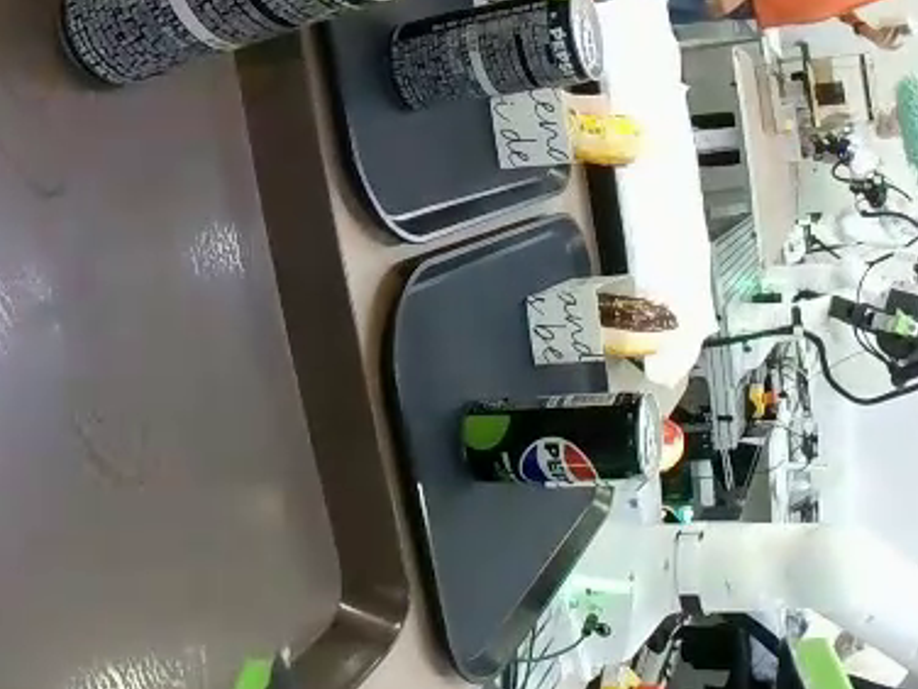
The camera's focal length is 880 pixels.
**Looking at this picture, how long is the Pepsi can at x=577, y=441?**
~0.12 meters.

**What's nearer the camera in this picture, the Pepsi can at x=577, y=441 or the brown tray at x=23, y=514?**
The brown tray.

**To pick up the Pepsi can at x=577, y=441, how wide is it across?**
~0.05 meters.

